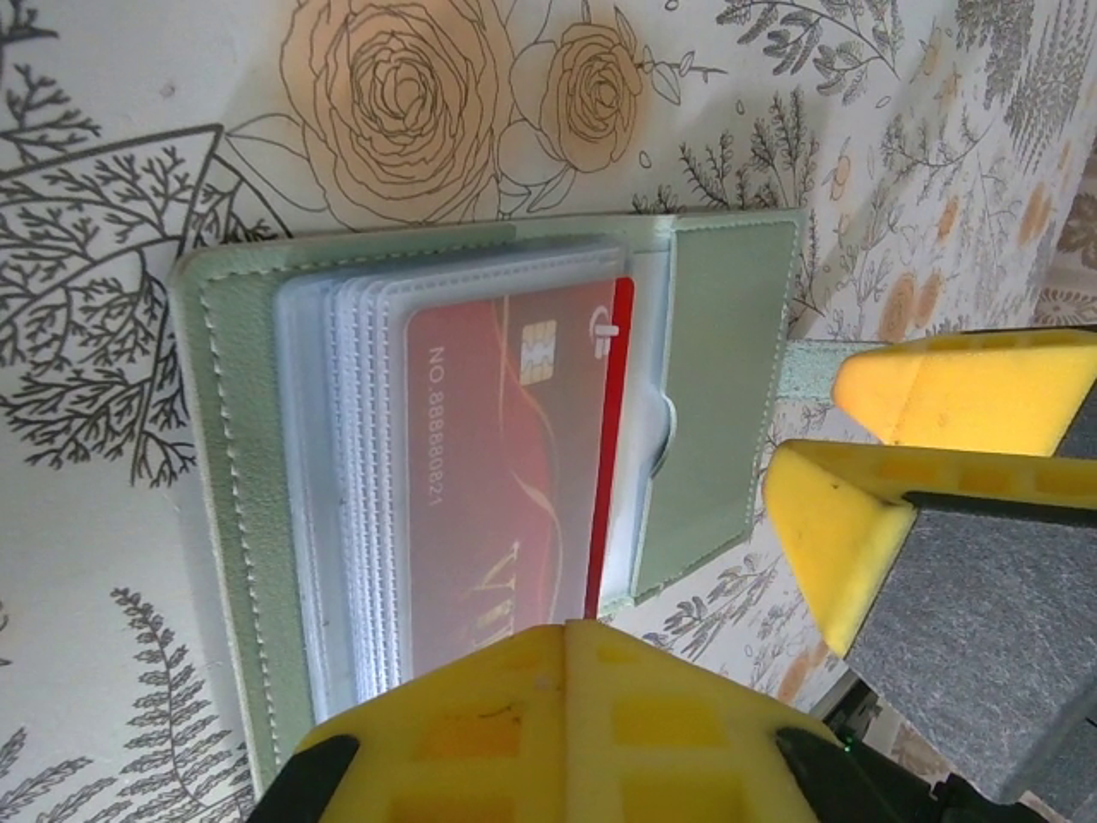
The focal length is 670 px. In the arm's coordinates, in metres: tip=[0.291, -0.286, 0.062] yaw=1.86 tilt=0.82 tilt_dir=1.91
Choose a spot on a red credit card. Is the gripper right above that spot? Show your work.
Red credit card: at (516, 446)
Going straight down, the gripper lands at: (431, 565)
Error right in the picture ≈ 0.020 m
Error up in the picture ≈ 0.015 m
Picture right, in the arm's axes = (cos(yaw), sin(yaw)) = (cos(1.86), sin(1.86)) = (-0.285, 0.958)
Picture up, in the arm's axes = (-sin(yaw), cos(yaw)) = (-0.958, -0.285)
Move = error right · picture right + error up · picture up = 0.020 · (-0.285, 0.958) + 0.015 · (-0.958, -0.285) = (-0.020, 0.015) m
Goal = tip + move = (0.291, -0.286) + (-0.020, 0.015) = (0.271, -0.271) m
Length of the move = √((-0.020)² + 0.015²) = 0.025 m
Lined up (within 0.02 m)? 0.025 ≥ 0.02, so no
